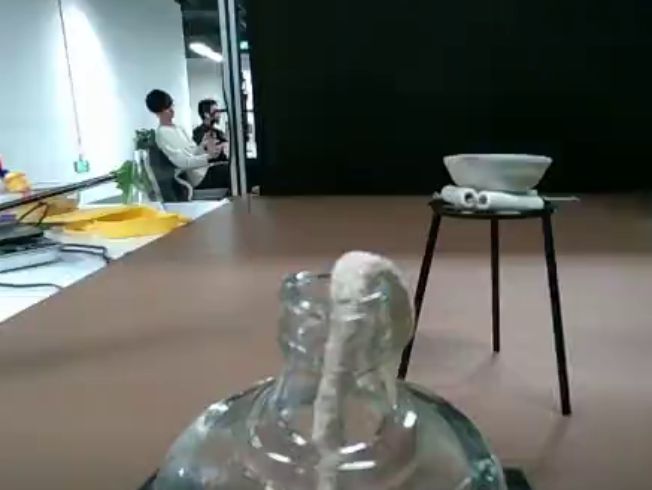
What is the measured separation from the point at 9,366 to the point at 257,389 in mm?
412

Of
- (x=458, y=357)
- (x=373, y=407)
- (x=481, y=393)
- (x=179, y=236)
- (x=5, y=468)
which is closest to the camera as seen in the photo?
(x=373, y=407)

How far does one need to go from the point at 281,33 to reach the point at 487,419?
1324 millimetres

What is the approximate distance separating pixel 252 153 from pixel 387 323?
4.849 ft

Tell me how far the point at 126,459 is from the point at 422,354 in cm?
23.1

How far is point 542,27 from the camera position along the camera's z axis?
142.5 centimetres

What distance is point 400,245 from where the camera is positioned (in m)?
0.881

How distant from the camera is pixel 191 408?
1.241 feet

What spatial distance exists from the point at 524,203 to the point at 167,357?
0.299m

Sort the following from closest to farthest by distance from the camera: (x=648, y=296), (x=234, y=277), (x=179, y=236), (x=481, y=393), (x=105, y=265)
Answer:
1. (x=481, y=393)
2. (x=648, y=296)
3. (x=234, y=277)
4. (x=105, y=265)
5. (x=179, y=236)

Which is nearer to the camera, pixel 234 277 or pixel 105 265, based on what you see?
pixel 234 277

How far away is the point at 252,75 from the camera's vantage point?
1522mm

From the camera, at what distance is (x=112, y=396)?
403 mm

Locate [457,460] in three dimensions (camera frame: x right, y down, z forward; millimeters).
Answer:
(27, 45, 116)

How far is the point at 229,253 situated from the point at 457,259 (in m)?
0.333

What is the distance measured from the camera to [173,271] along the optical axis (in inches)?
30.41

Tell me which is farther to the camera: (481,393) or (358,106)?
(358,106)

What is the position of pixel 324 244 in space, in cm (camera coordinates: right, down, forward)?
(-0.1, 0.0, 91.0)

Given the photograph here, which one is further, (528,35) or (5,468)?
(528,35)

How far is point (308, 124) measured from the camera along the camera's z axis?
1.532m

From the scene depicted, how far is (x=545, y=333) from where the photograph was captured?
486 millimetres

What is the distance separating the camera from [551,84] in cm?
144.9

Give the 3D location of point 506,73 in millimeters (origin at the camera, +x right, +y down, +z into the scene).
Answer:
(454, -426, 1453)
